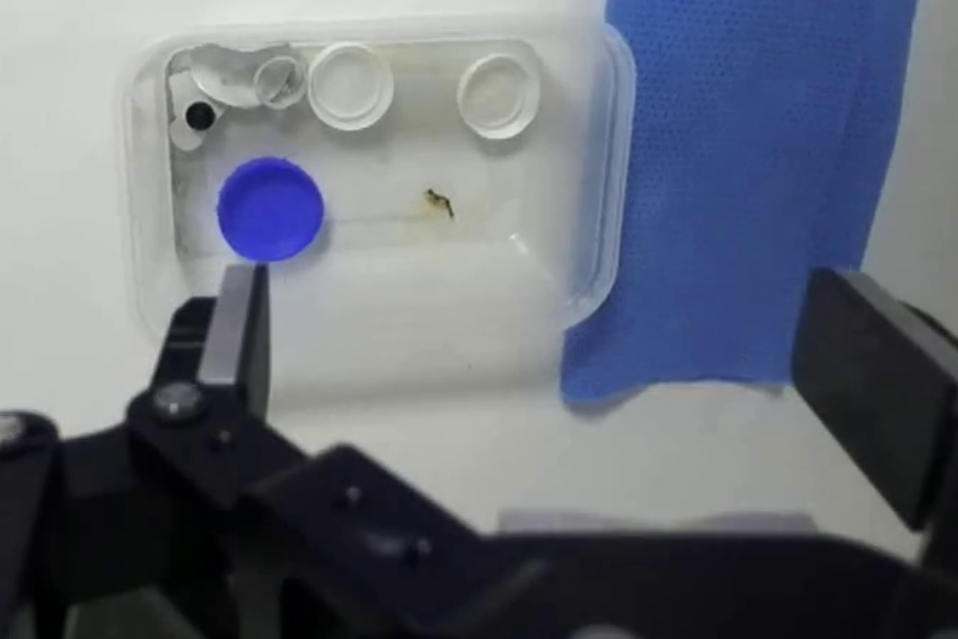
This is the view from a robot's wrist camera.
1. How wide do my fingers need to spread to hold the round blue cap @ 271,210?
3.8 centimeters
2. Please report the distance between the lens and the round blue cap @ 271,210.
37.7 centimeters
